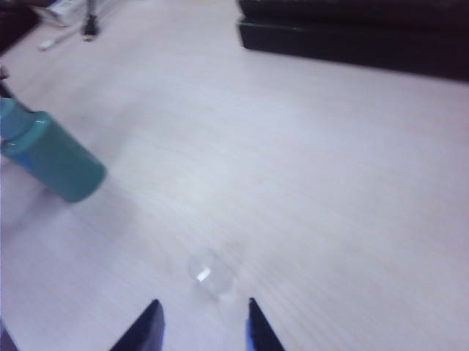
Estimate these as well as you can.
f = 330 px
How far does the hand have to reach forward to get level with the lid seen at (207, 274)? [mm]
Answer:
89 mm
